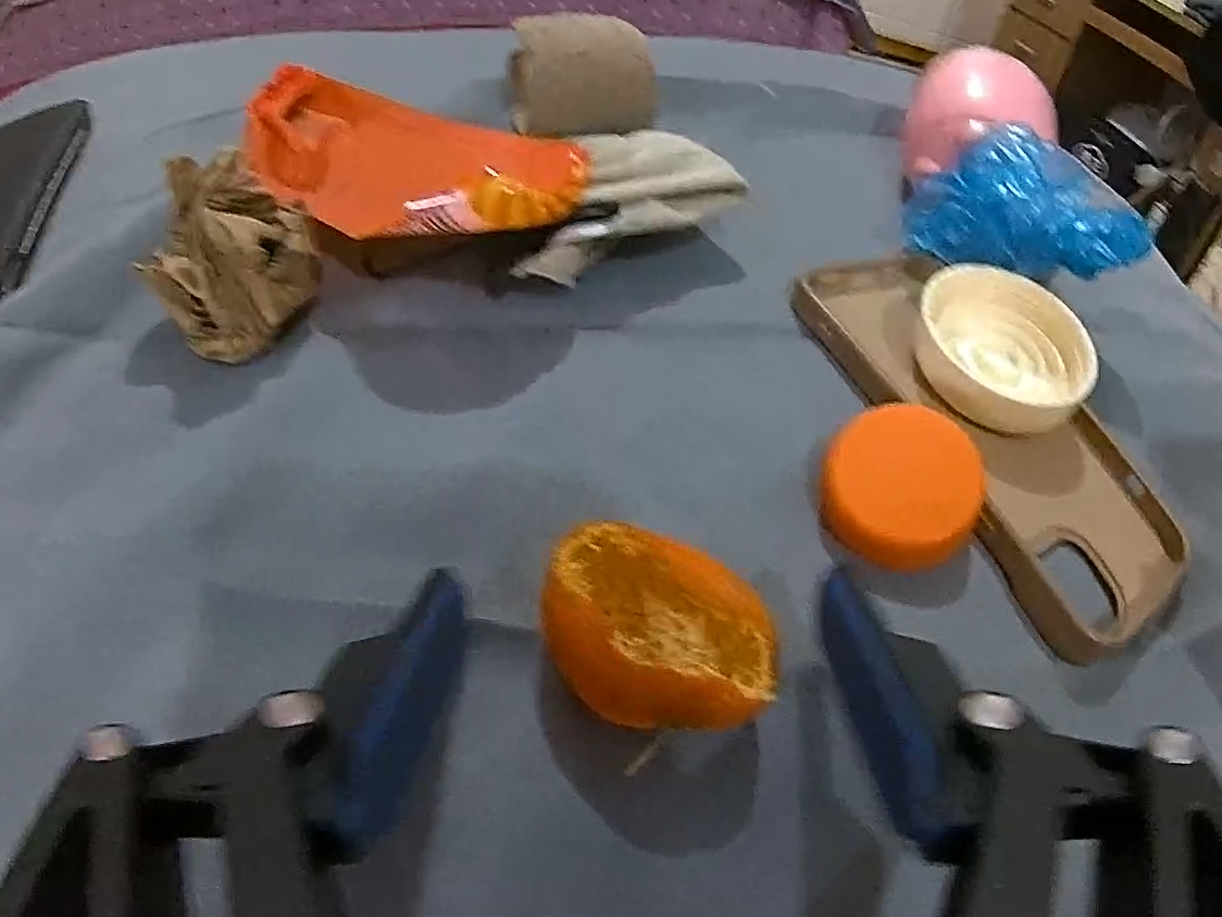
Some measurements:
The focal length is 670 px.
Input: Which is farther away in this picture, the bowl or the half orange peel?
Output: The bowl
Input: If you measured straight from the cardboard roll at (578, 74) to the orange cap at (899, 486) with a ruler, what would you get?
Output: 7.2 inches
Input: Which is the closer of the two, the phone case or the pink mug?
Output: The phone case
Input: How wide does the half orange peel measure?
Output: 1.5 inches
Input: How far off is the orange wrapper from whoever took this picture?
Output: 7.4 inches
